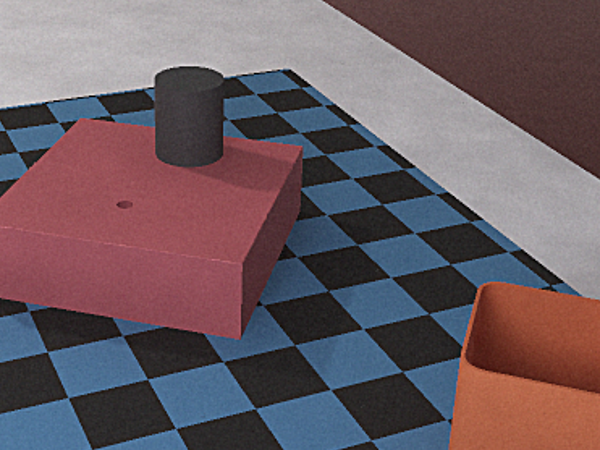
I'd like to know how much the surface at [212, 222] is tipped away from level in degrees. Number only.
0
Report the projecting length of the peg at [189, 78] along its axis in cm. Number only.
5.6
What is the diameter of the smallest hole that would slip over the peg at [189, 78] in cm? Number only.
4.8
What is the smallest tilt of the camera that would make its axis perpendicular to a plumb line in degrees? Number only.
29
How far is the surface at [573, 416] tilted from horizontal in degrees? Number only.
90
